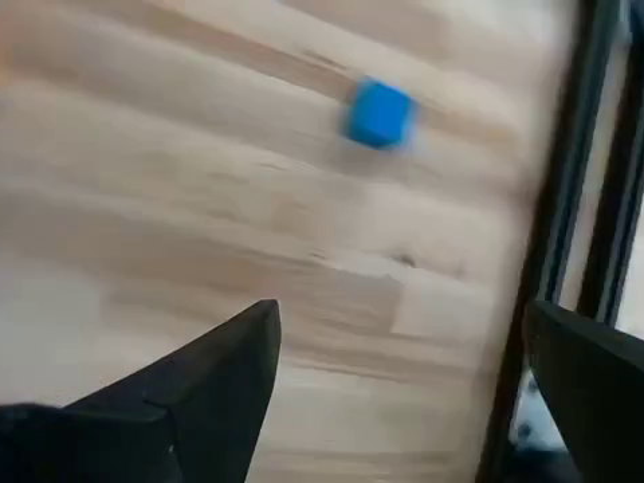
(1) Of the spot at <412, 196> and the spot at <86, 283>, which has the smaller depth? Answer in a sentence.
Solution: The closer one is the spot at <86, 283>.
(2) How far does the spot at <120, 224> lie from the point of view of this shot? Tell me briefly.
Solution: Close to 25.4 cm.
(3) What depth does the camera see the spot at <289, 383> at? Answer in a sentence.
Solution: The depth is 27.4 cm.
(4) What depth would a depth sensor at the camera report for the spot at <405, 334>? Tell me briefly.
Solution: Roughly 29.0 cm from the viewpoint.
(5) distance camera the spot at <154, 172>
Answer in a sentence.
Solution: The spot at <154, 172> sits about 25.8 cm away.
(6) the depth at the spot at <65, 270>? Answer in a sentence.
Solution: The camera is 24.9 cm from the spot at <65, 270>.
